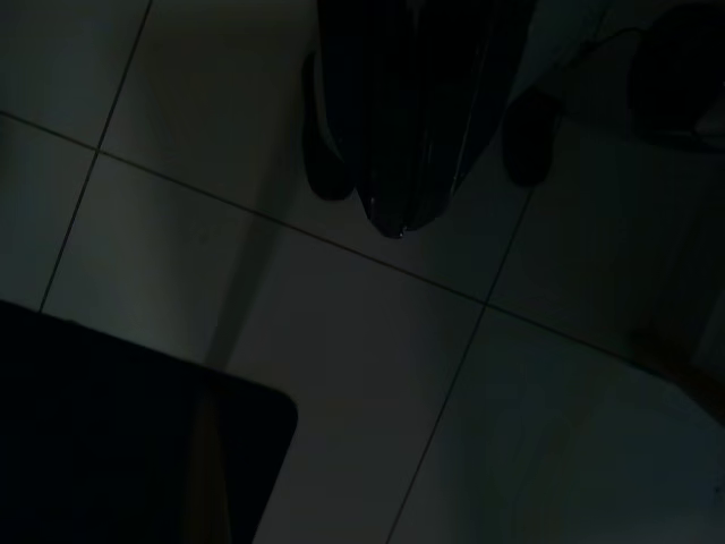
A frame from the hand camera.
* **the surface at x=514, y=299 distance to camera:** 26.0 inches
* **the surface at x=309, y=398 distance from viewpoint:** 25.8 inches
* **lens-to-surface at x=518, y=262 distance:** 25.6 inches
